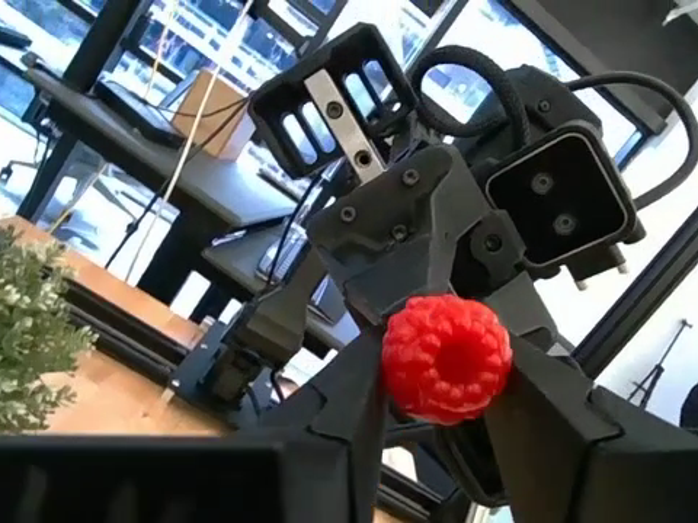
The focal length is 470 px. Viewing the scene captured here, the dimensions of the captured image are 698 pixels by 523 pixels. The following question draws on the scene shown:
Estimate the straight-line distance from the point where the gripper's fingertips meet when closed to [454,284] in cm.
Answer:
8.3

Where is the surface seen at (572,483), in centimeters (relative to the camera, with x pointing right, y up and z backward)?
(3.0, -2.9, -5.9)

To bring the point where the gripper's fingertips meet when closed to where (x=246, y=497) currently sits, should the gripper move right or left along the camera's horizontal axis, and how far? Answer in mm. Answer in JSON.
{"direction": "left", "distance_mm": 27}

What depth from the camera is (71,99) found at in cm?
87.2

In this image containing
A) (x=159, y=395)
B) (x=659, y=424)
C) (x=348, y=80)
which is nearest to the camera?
(x=659, y=424)

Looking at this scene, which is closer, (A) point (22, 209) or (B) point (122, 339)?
(B) point (122, 339)

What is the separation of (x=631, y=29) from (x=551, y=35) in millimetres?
523

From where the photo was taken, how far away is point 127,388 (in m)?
0.558

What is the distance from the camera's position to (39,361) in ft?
0.982

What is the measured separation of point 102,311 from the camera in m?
0.617

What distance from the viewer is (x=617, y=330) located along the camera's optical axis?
0.555m

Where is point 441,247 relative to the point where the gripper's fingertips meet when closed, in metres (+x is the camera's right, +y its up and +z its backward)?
(0.011, 0.025, -0.041)

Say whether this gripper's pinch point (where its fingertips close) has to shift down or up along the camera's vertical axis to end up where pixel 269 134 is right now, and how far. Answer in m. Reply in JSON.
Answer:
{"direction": "up", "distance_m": 0.070}

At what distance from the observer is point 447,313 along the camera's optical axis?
0.086m

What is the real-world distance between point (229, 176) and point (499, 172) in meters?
0.955

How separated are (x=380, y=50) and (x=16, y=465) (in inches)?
6.58

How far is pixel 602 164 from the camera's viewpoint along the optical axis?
0.181 metres

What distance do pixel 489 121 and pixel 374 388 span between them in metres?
0.197

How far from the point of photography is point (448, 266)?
0.478 ft

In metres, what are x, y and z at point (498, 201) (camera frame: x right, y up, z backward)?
(0.063, 0.025, -0.194)

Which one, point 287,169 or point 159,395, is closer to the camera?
point 287,169

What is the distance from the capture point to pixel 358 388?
0.242 feet

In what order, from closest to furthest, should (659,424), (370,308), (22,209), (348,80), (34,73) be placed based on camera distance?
(659,424)
(370,308)
(348,80)
(34,73)
(22,209)

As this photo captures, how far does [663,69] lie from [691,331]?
172.6 centimetres

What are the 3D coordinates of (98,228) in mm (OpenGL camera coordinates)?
(-1224, 160, -2402)

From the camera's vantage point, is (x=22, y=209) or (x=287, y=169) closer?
(x=287, y=169)

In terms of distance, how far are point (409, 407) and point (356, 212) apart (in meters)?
0.092
